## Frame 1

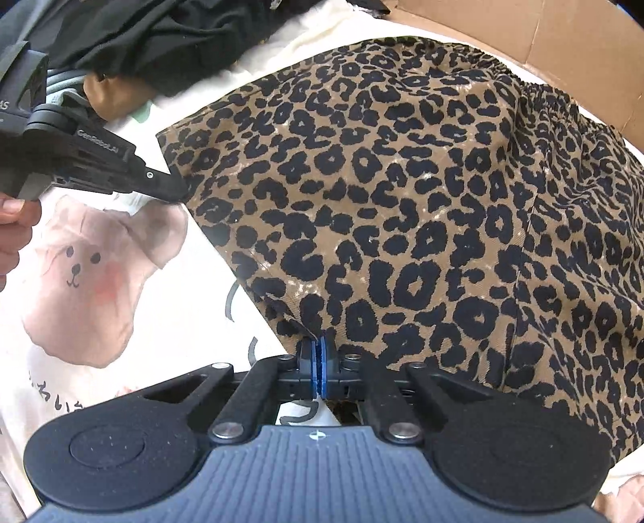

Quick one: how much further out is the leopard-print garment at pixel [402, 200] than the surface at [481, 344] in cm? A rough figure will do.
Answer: Depth difference is 4 centimeters.
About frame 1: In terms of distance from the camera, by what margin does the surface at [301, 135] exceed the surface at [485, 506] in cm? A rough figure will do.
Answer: It's 21 centimeters deeper.
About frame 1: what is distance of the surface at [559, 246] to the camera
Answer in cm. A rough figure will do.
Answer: Close to 19 centimeters.
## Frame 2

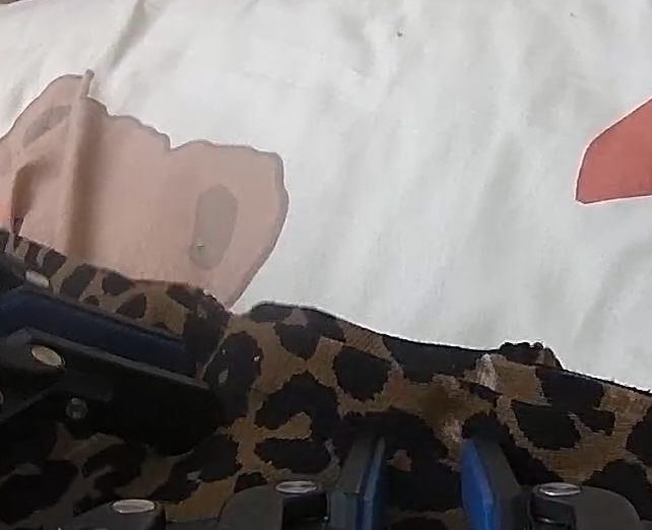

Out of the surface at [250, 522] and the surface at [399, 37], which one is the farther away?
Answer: The more distant is the surface at [399, 37].
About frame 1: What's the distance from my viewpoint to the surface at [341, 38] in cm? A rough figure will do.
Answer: The depth is 34 centimeters.
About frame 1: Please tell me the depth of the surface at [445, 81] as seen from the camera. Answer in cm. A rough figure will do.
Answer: 24 centimeters, roughly.
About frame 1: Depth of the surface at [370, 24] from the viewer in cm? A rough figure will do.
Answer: 37 centimeters or so.
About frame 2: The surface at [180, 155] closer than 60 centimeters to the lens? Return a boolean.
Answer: True
